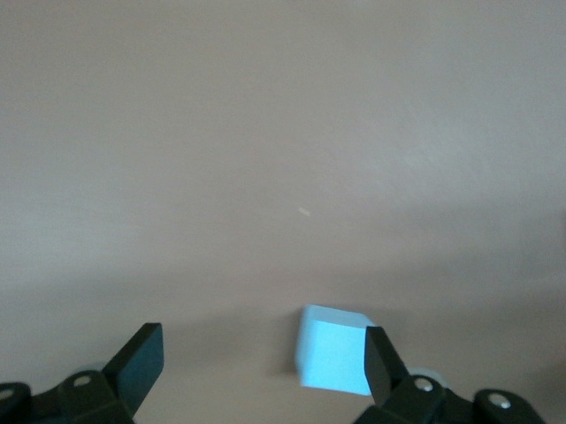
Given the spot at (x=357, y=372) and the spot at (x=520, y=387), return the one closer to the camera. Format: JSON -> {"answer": "spot at (x=357, y=372)"}
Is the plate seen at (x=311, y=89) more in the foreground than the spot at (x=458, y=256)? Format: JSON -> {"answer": null}
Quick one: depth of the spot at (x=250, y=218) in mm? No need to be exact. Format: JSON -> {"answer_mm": 349}
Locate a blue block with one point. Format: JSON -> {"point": [332, 358]}
